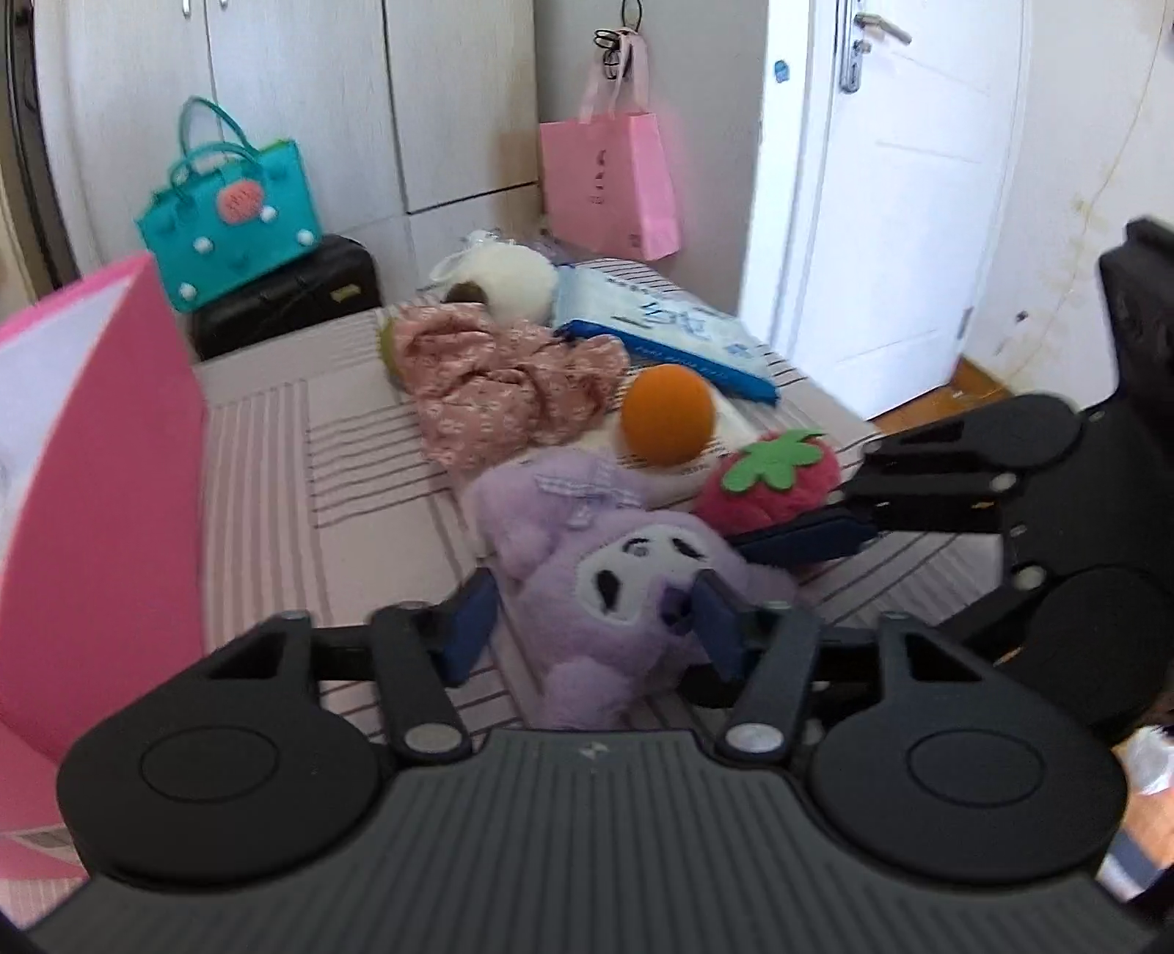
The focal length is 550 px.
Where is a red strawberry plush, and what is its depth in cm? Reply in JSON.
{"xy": [784, 475], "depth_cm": 19.4}
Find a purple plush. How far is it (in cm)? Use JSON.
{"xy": [605, 571], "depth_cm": 16.1}
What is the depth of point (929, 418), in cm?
131.6
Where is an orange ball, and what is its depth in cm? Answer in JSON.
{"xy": [666, 412], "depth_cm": 21.3}
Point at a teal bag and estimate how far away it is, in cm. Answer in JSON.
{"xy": [218, 230], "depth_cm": 67.0}
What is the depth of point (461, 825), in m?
0.04
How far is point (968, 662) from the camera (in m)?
0.07
